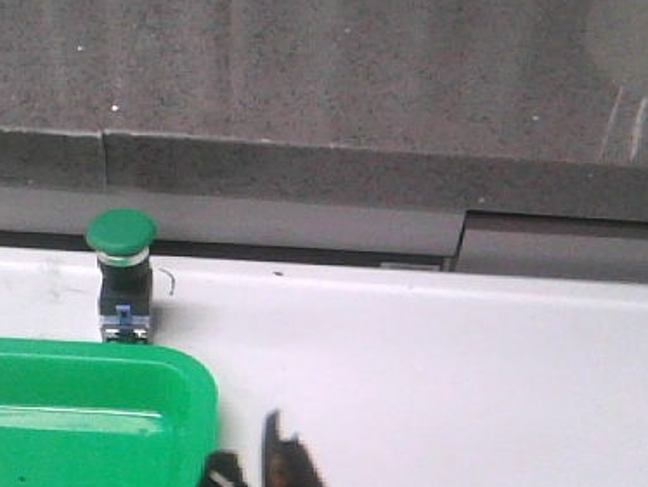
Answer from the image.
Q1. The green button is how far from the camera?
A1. 18.1 inches

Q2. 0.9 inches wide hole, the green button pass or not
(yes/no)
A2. no

